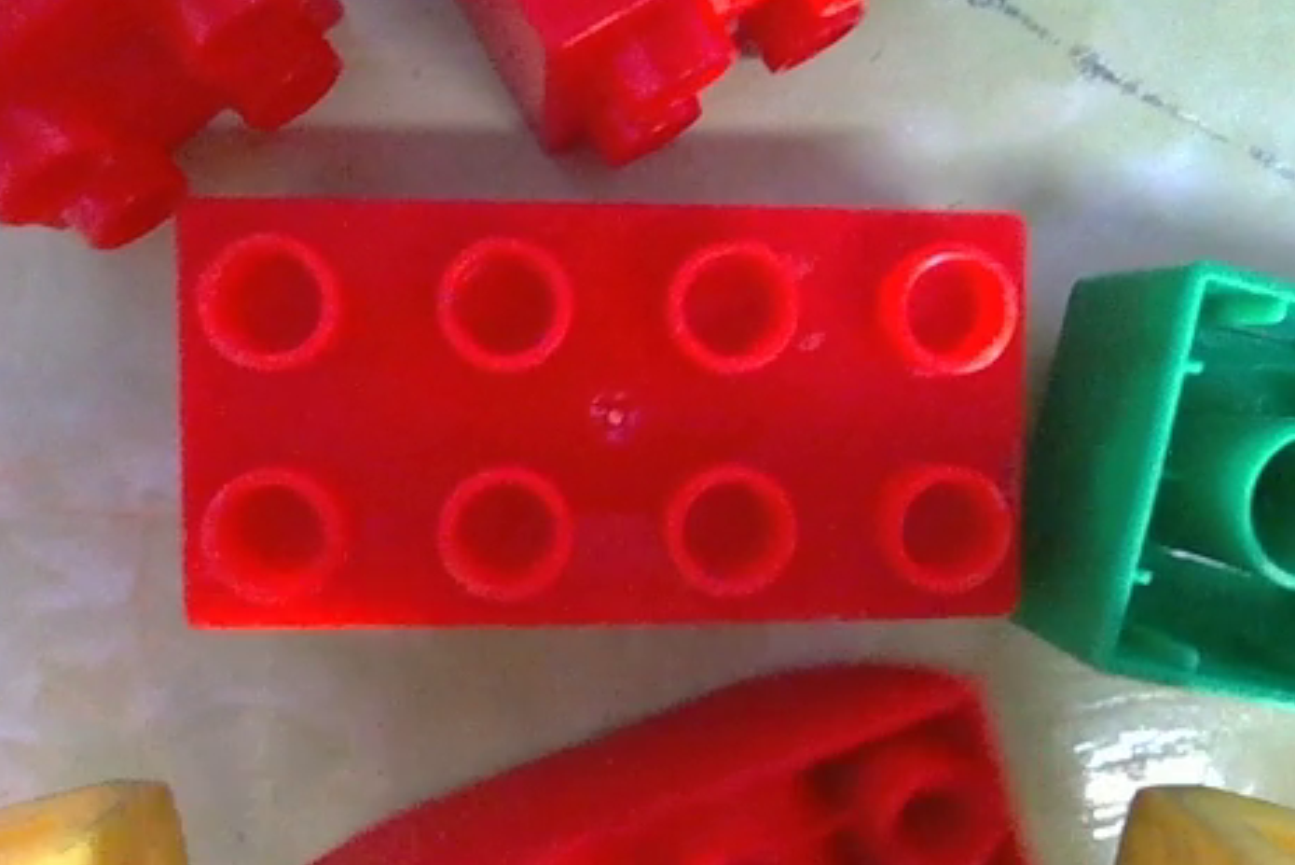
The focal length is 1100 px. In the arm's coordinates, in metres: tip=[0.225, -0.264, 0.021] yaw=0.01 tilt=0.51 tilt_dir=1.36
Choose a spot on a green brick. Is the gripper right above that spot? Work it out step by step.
Green brick: pixel (1293, 499)
Spot straight below the gripper: (647, 771)
Error right in the picture ≈ 0.051 m
Error up in the picture ≈ 0.024 m
Picture right, in the arm's axes = (cos(yaw), sin(yaw)) = (cos(0.01), sin(0.01)) = (1.000, 0.010)
Picture up, in the arm's axes = (-sin(yaw), cos(yaw)) = (-0.010, 1.000)
Move = error right * picture right + error up * picture up = 0.051 * (1.000, 0.010) + 0.024 * (-0.010, 1.000) = (0.051, 0.025) m
Goal = tip + move = (0.225, -0.264) + (0.051, 0.025) = (0.276, -0.239) m
Distance to move = sqrt(0.051^2 + 0.025^2) = 0.057 m
Lined up (within 0.02 m)? 0.057 >= 0.02, so no
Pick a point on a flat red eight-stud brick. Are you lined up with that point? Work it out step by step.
Flat red eight-stud brick: pixel (602, 415)
Spot straight below the gripper: (647, 771)
Error right in the picture ≈ -0.006 m
Error up in the picture ≈ 0.031 m
Picture right, in the arm's axes = (cos(yaw), sin(yaw)) = (cos(0.01), sin(0.01)) = (1.000, 0.010)
Picture up, in the arm's axes = (-sin(yaw), cos(yaw)) = (-0.010, 1.000)
Move = error right * picture right + error up * picture up = -0.006 * (1.000, 0.010) + 0.031 * (-0.010, 1.000) = (-0.006, 0.031) m
Goal = tip + move = (0.225, -0.264) + (-0.006, 0.031) = (0.219, -0.233) m
Distance to move = sqrt((-0.006)^2 + 0.031^2) = 0.032 m
Lined up (within 0.02 m)? 0.032 >= 0.02, so no
